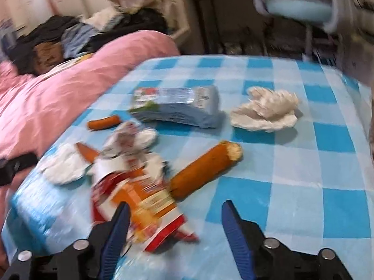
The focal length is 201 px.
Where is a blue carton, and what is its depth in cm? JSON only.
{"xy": [178, 106], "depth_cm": 24.4}
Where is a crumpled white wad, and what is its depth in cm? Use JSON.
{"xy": [266, 109], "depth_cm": 22.3}
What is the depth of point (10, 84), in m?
0.816
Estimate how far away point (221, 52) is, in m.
1.198
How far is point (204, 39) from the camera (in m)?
1.100
